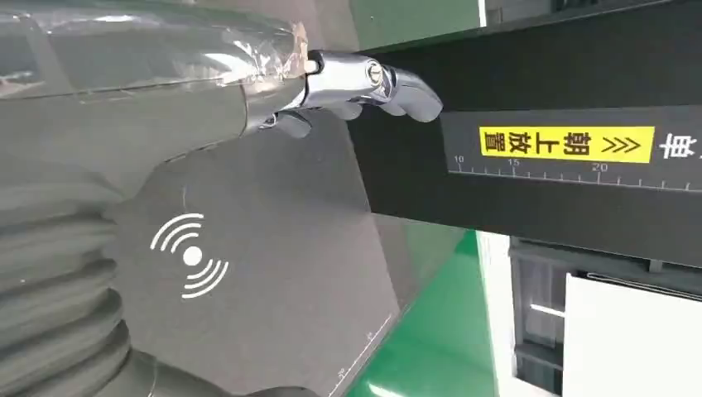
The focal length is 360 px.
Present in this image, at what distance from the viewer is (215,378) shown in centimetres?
23.6

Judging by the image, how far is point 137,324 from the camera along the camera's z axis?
0.647ft

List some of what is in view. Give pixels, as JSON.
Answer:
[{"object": "black column", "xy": [537, 165]}]

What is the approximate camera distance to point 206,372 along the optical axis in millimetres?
231
